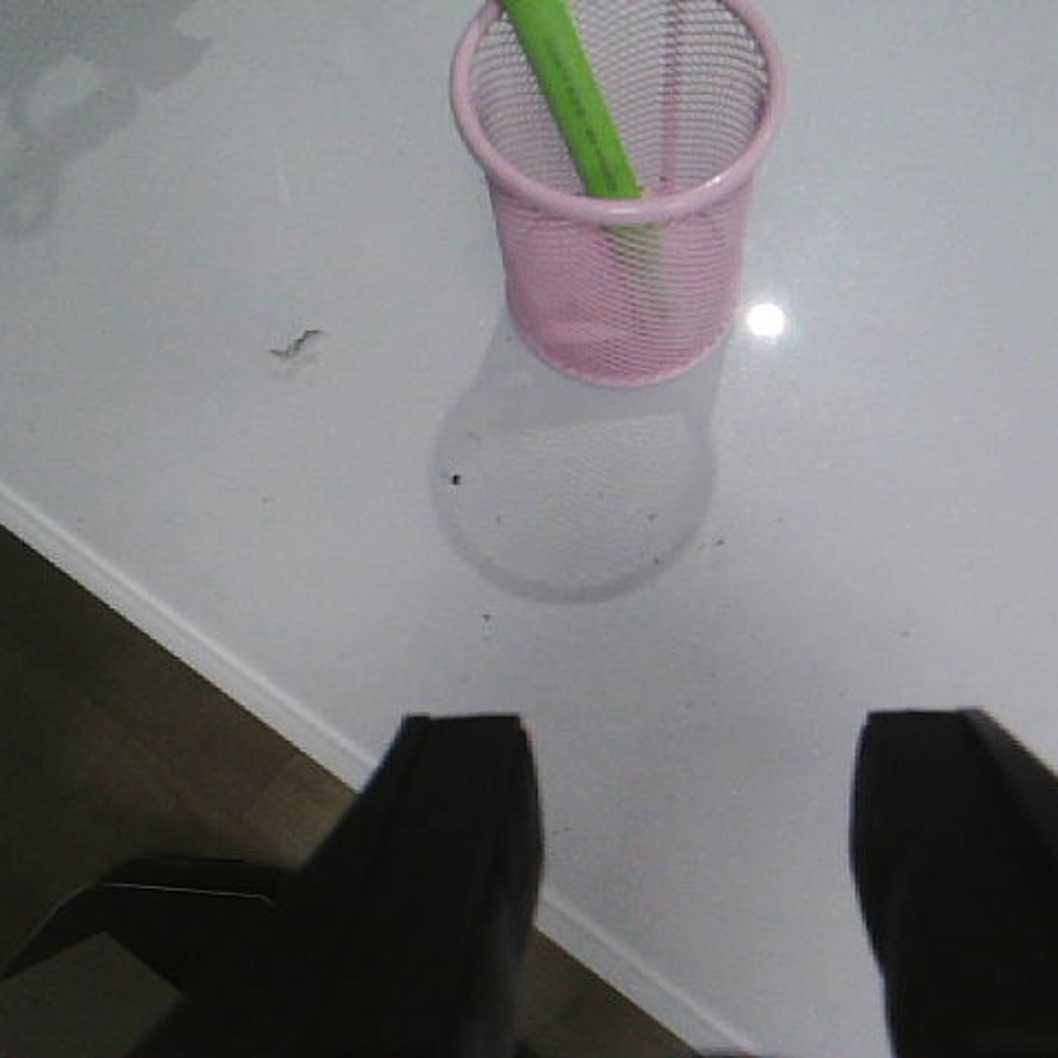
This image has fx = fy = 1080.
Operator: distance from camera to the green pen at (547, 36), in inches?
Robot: about 11.4 inches
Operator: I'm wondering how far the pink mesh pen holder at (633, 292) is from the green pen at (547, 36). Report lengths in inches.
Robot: about 2.8 inches
